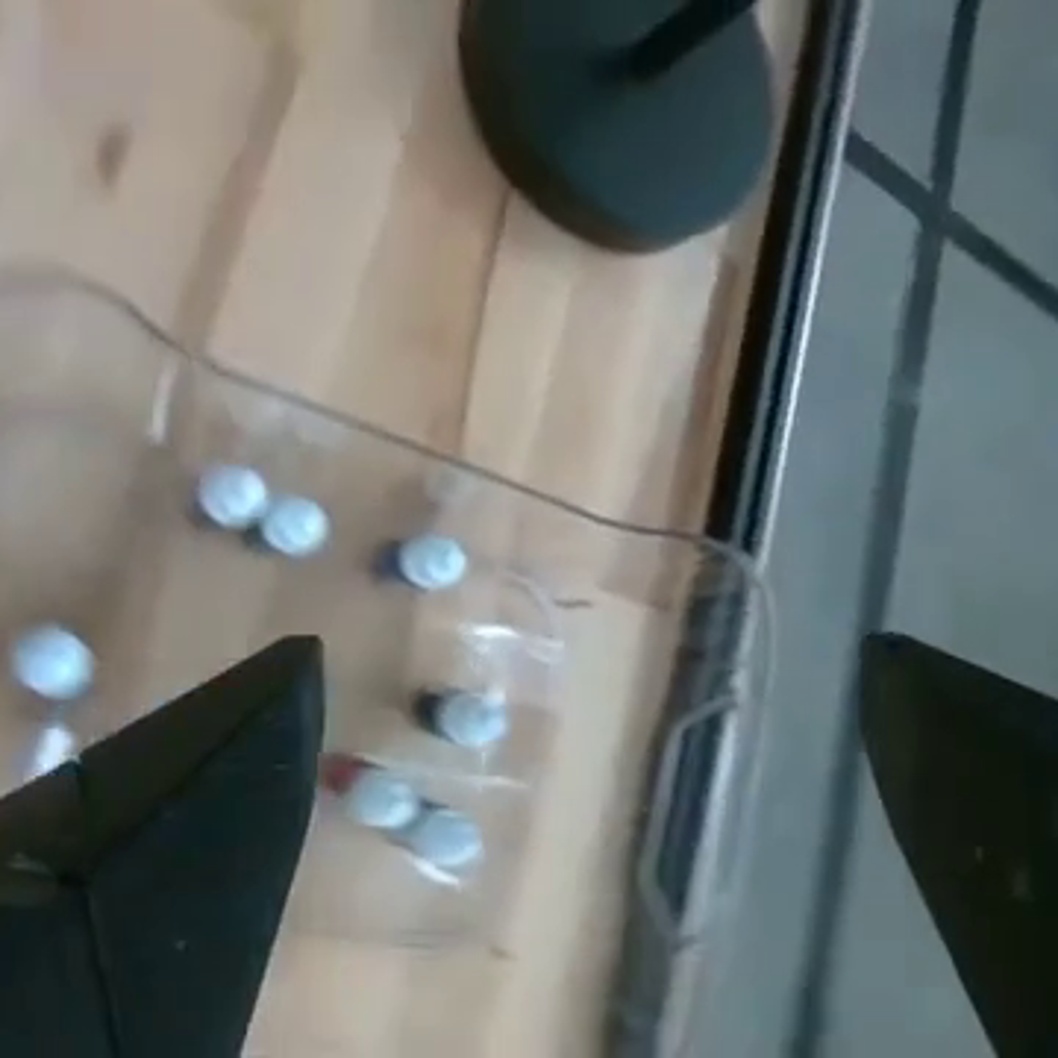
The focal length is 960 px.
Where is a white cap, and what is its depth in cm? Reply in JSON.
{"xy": [54, 662], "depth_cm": 26.2}
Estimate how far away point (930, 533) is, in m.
1.87
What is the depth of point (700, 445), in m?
0.44
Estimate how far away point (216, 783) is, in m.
0.08
